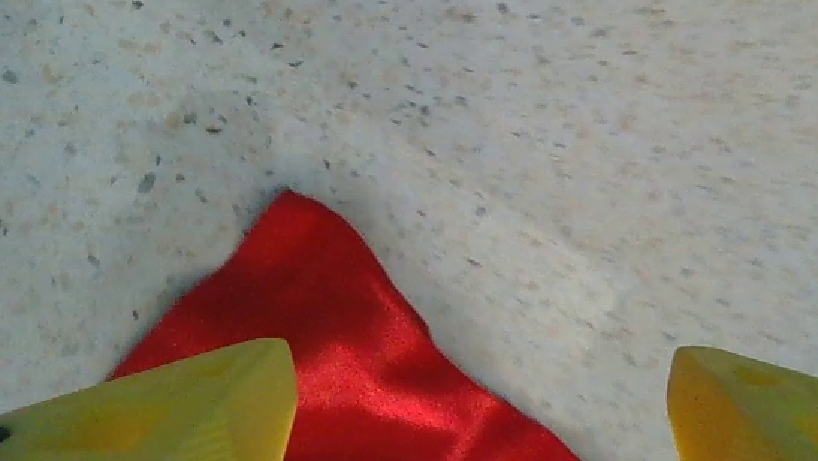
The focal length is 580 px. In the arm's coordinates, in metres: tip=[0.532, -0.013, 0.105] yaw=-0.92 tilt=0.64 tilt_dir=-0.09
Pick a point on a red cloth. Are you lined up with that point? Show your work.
Red cloth: at (398, 439)
Spot straight below the gripper: (355, 278)
Error right in the picture ~ 0.012 m
Error up in the picture ~ -0.050 m
Picture right, in the arm's axes = (cos(yaw), sin(yaw)) = (cos(-0.92), sin(-0.92)) = (0.606, -0.796)
Picture up, in the arm's axes = (-sin(yaw), cos(yaw)) = (0.796, 0.606)
Move = error right * picture right + error up * picture up = 0.012 * (0.606, -0.796) + (-0.050) * (0.796, 0.606) = (-0.033, -0.040) m
Goal = tip + move = (0.532, -0.013) + (-0.033, -0.040) = (0.499, -0.053) m
Distance to move = sqrt((-0.033)**2 + (-0.040)**2) = 0.052 m
Lined up (within 0.02 m)? 0.052 >= 0.02, so no
